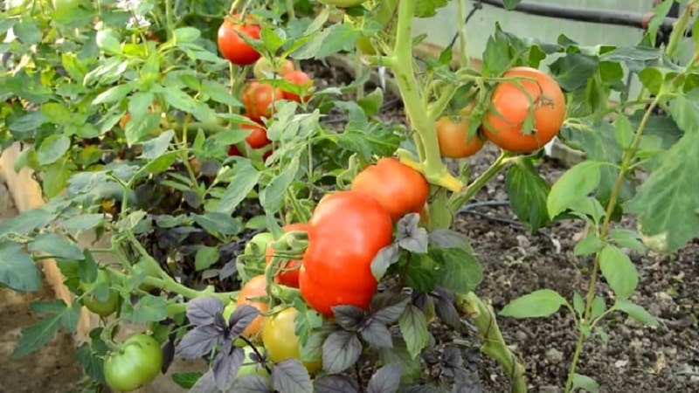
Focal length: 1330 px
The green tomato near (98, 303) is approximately 0.05 meters in width.
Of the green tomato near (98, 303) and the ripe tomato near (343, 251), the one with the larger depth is the green tomato.
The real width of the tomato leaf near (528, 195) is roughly 0.04 meters.
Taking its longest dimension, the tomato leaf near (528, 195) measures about 0.07 meters.
